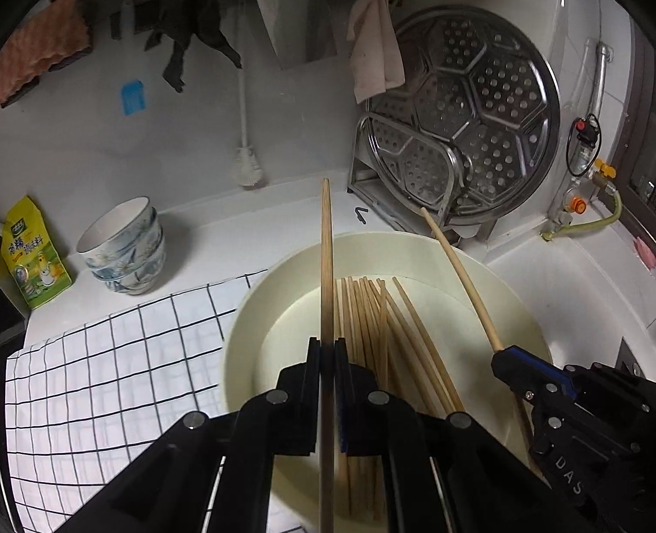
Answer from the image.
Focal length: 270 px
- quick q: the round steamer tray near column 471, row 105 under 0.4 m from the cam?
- Yes.
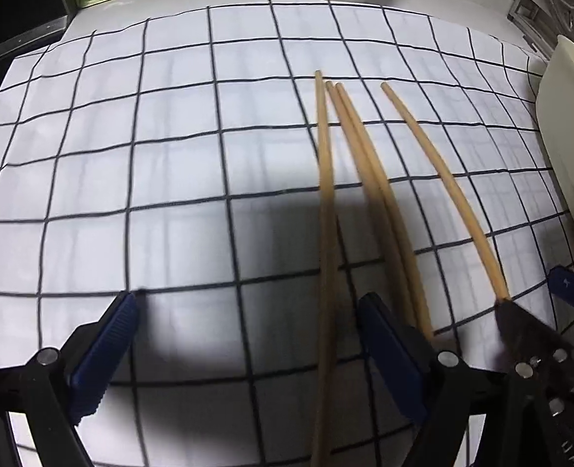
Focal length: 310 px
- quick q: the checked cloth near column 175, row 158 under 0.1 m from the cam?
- No.
